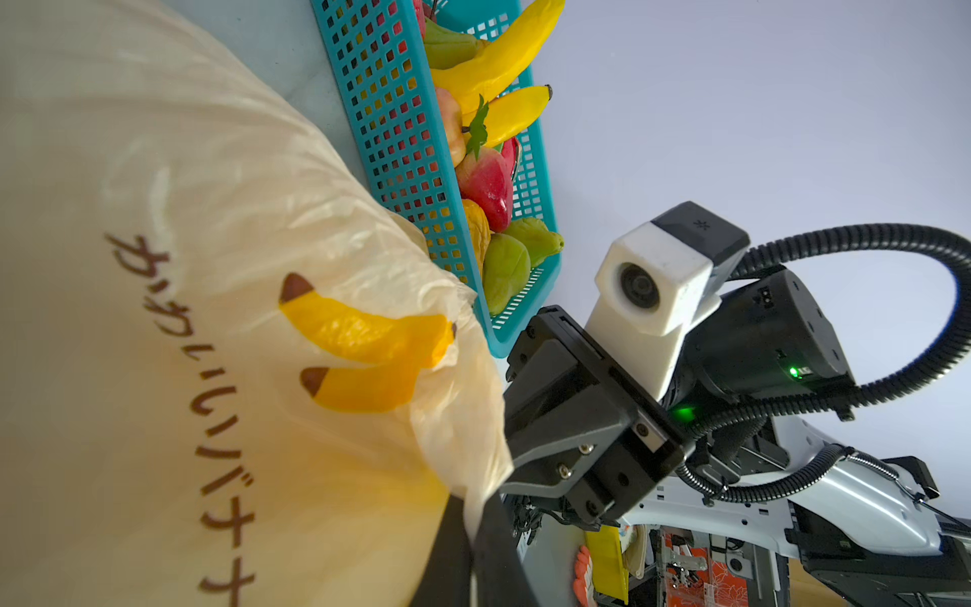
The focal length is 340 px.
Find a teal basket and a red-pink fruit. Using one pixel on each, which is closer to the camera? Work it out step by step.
Teal basket: pixel (372, 36), depth ≈ 24.3 cm
Red-pink fruit: pixel (483, 175), depth ≈ 29.7 cm
Compare the depths: 24.3 < 29.7
Closer to the camera: teal basket
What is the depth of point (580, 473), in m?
0.166
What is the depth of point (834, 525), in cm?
30.8
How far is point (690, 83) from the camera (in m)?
0.560
